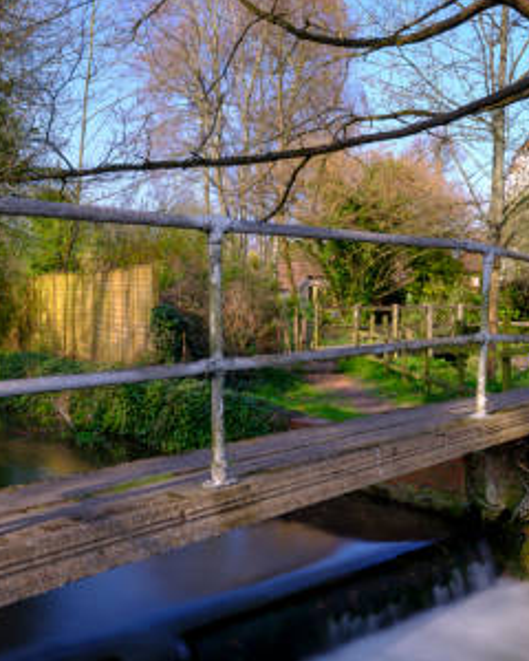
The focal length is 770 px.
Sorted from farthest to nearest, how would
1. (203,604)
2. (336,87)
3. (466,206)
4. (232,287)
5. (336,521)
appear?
(336,87) > (466,206) > (232,287) > (336,521) > (203,604)

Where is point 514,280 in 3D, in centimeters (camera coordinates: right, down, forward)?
(737, -143, 2235)

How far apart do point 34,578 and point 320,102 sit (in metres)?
19.8

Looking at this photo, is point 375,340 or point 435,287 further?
point 435,287

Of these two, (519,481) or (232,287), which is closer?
(519,481)

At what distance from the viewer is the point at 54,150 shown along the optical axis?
5832 millimetres

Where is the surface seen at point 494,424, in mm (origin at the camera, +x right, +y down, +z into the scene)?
(1572, 640, 5113)

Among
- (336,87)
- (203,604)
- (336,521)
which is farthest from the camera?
(336,87)

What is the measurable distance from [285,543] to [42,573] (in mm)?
3652

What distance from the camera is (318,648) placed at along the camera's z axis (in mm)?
4386

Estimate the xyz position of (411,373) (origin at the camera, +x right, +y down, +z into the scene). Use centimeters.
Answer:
(265, 79, 1370)

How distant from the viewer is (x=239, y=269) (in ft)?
51.9

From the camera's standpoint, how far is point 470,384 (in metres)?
13.4

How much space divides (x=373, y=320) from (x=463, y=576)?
14186 millimetres

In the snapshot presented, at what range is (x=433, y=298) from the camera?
875 inches

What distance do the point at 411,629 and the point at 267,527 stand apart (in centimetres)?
196

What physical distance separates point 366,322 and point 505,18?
7627 millimetres

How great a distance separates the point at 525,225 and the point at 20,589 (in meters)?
19.3

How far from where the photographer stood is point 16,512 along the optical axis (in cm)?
294

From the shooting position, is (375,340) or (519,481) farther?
(375,340)

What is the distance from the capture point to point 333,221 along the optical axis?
69.0ft

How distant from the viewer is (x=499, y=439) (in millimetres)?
5052

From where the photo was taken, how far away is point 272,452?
4.00m
